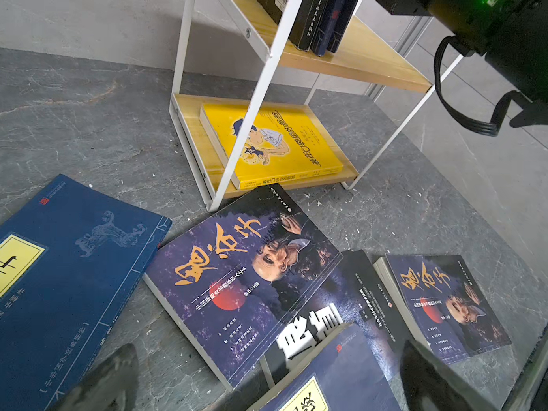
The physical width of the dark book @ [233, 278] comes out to 14.4 centimetres.
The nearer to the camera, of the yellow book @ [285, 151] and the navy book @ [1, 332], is the navy book.
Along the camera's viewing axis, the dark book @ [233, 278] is 28.6 centimetres out.
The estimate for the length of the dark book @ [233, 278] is 20.7 centimetres.
